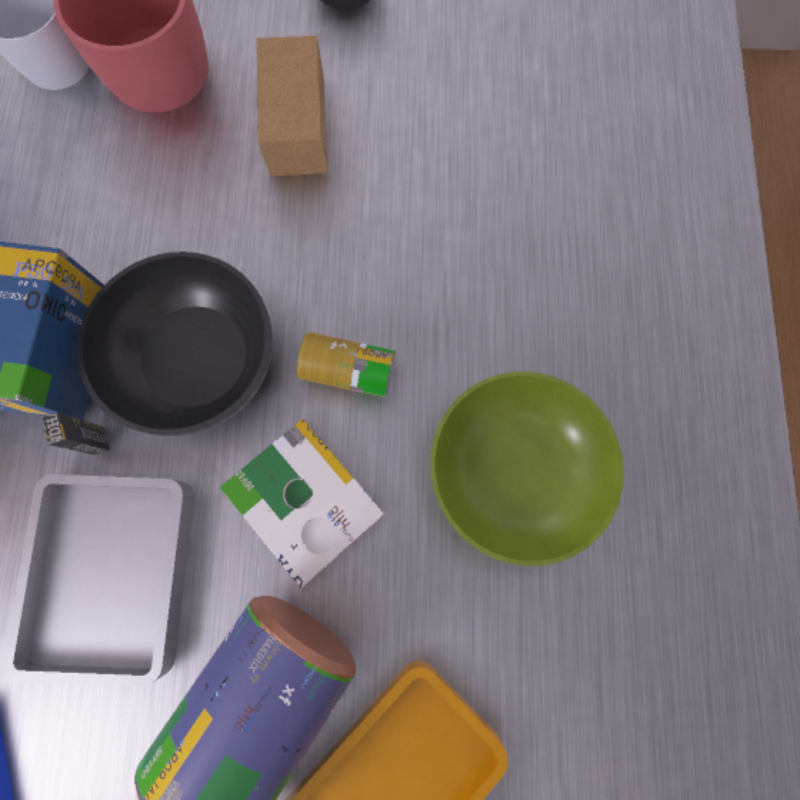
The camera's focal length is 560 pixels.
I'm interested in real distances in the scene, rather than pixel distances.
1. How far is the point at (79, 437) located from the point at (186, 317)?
about 10.9 centimetres
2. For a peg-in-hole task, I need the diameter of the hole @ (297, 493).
about 2.0 centimetres
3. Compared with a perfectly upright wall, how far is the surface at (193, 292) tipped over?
about 51 degrees
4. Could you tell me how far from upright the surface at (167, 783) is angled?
about 66 degrees
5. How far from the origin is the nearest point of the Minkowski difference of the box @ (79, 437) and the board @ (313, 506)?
about 8.4 centimetres
